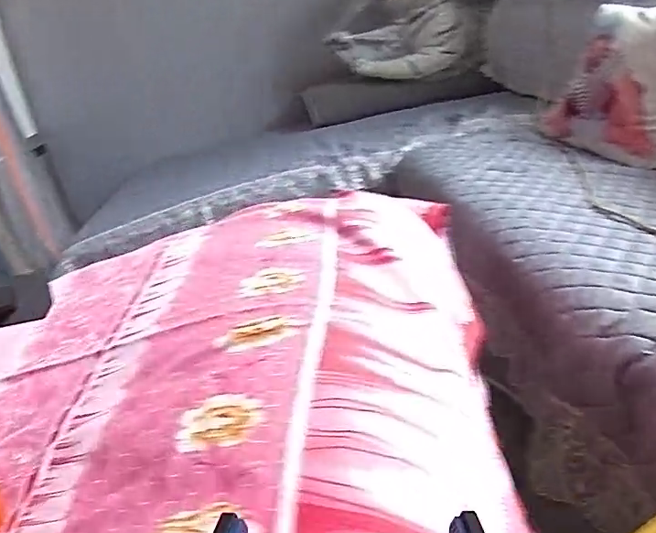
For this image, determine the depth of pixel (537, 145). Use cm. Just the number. 118.5
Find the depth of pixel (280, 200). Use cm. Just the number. 143.8
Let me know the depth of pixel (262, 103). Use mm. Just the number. 2291
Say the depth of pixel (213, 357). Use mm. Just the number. 358
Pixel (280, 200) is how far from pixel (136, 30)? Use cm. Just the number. 126.4
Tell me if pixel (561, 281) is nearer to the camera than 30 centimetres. no
